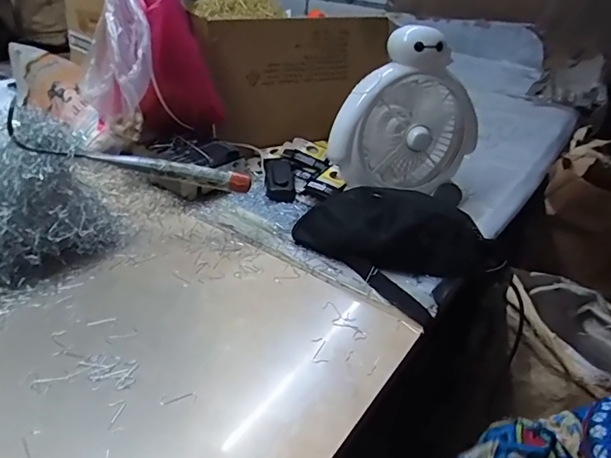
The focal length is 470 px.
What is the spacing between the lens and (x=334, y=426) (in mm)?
457

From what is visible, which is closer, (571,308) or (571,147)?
(571,308)

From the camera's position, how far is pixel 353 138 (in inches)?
29.15

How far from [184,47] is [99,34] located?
0.130m

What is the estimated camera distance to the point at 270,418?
1.521ft

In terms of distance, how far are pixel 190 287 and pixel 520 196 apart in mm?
624

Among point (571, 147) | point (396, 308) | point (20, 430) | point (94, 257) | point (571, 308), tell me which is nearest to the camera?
point (20, 430)

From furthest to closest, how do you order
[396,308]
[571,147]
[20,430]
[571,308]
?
[571,147], [571,308], [396,308], [20,430]

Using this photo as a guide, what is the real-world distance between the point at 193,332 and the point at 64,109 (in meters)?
0.575

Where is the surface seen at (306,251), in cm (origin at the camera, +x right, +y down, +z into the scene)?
(0.2, 3.3, 67.9)

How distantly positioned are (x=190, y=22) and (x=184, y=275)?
42.5cm

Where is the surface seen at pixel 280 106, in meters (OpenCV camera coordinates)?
(-0.049, -0.238, 0.909)

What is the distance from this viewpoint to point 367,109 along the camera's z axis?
729mm

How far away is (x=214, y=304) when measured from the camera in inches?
22.90

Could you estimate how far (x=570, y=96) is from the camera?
1.221 metres

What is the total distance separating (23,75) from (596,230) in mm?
1203

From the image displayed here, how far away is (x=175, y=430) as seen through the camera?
1.447 feet

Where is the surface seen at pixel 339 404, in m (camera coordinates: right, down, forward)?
(0.034, 0.180, 0.479)

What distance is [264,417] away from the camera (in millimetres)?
463

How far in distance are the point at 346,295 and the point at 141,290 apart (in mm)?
266

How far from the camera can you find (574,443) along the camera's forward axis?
0.371m

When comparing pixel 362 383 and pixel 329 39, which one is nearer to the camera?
pixel 362 383
